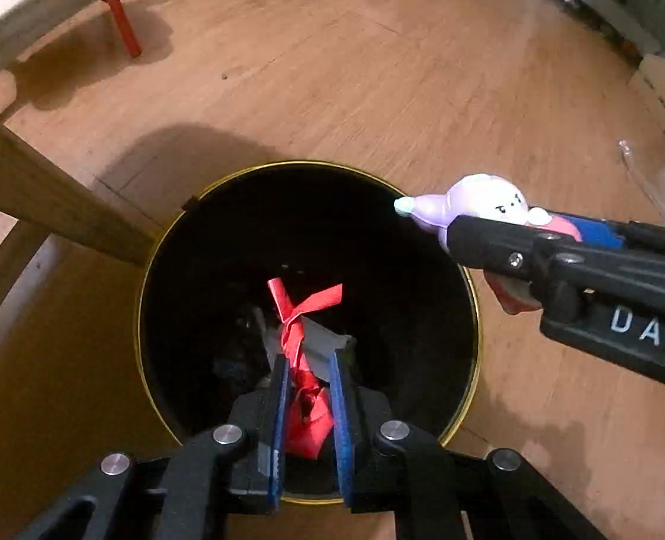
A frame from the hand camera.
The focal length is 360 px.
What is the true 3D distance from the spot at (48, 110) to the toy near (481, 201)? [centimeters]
The straight-line distance between the spot at (48, 110) and the toy near (481, 201) is 82.3 cm.
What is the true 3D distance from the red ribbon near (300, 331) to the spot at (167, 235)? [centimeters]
The straight-line distance between the red ribbon near (300, 331) and the spot at (167, 235) is 15.3 cm.
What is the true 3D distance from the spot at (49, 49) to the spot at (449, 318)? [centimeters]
The straight-line distance between the spot at (49, 49) and the spot at (449, 318) is 107.4 cm.
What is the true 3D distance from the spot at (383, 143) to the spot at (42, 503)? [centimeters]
The straight-line distance between the spot at (383, 143) and the spot at (42, 503) is 87.2 cm.
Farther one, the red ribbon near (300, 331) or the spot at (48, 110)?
Between the red ribbon near (300, 331) and the spot at (48, 110), the one lying at greater depth is the spot at (48, 110).
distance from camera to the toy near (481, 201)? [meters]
The toy near (481, 201) sits 0.141 m from the camera.
